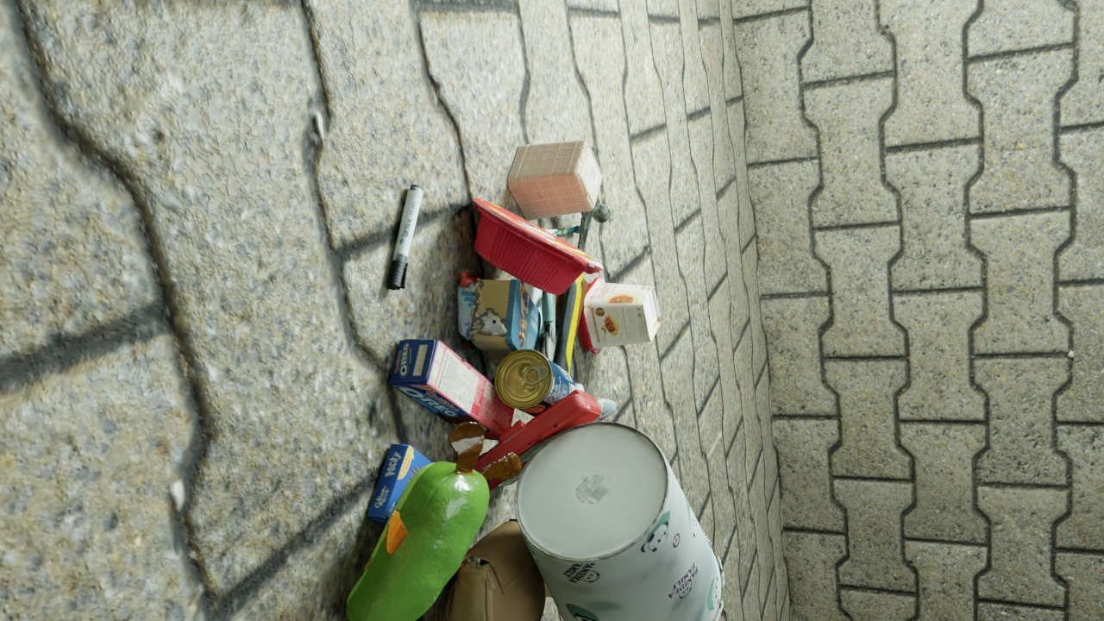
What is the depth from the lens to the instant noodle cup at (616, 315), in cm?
138.5
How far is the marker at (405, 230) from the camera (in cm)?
90.4
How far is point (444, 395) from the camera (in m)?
0.927
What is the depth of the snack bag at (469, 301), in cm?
101.8
